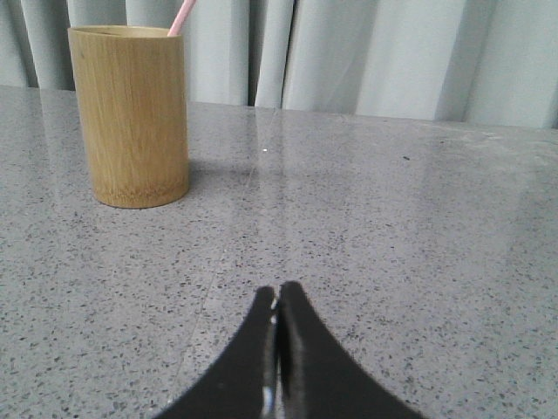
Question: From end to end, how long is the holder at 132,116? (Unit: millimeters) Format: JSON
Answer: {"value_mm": 146}

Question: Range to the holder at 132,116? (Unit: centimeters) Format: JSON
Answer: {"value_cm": 30.6}

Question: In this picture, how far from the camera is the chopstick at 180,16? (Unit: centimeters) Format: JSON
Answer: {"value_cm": 31.3}

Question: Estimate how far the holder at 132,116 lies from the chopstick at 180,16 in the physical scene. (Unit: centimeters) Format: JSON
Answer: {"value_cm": 8.1}

